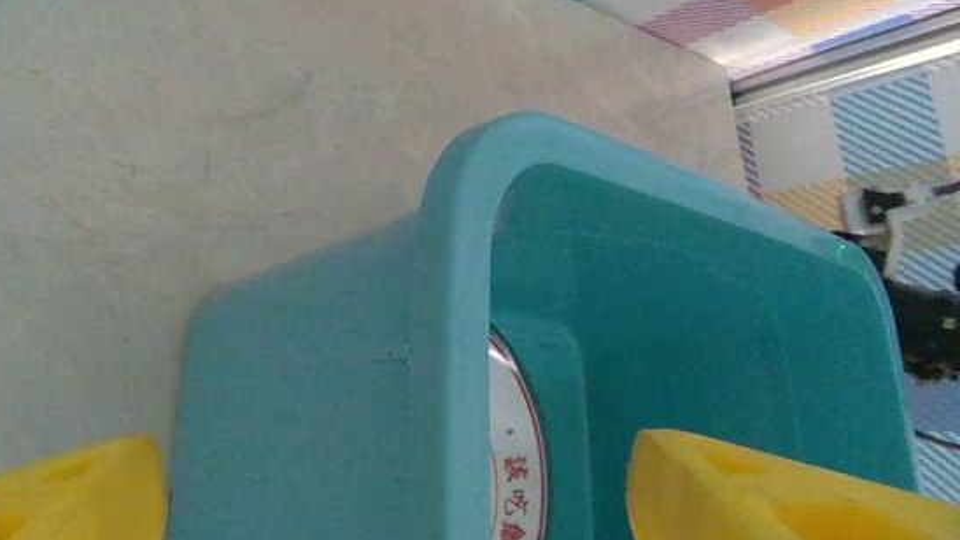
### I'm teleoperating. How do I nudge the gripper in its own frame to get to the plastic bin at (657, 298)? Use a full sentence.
Move 15.4 cm to the right, 14.7 cm down and 26.3 cm forward.

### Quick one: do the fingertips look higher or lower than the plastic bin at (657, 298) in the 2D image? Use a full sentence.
In the 2D image, the fingertips appear lower than the plastic bin at (657, 298).

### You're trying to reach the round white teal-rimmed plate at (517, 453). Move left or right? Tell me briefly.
Right for the round white teal-rimmed plate at (517, 453).

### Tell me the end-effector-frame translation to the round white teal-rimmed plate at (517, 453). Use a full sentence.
The gripper should go 6.6 cm to the right, 19.8 cm down and 19.7 cm forward.

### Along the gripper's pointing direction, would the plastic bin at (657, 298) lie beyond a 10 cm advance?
yes

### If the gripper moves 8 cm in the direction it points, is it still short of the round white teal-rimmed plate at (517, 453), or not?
yes

